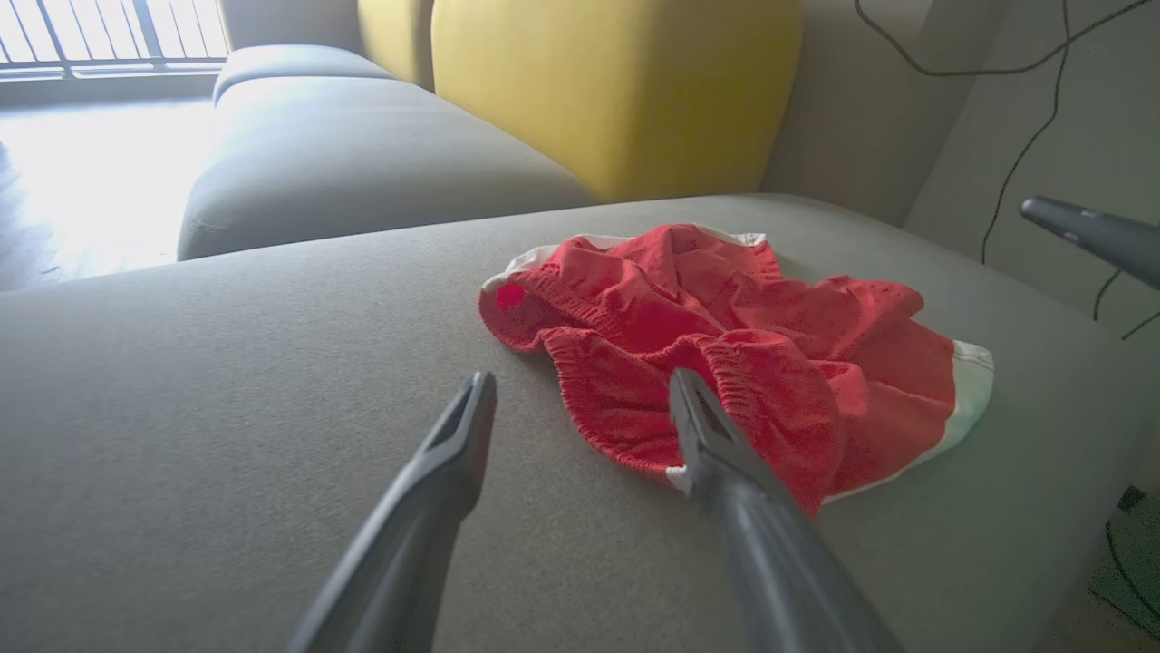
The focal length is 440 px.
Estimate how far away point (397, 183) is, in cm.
59.7
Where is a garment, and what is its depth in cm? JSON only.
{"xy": [852, 393], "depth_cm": 21.1}
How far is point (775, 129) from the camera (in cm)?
74.3
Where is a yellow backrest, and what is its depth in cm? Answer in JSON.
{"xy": [638, 87], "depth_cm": 64.4}
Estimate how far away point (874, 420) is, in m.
0.205
